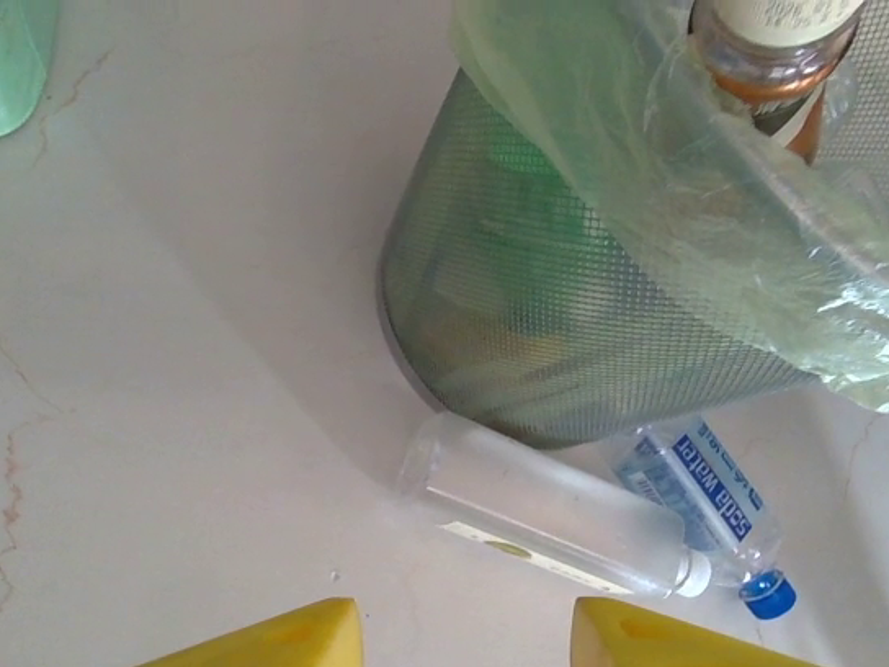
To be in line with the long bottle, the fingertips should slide 5.4 cm to the right.
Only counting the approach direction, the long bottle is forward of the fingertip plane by 24.0 cm.
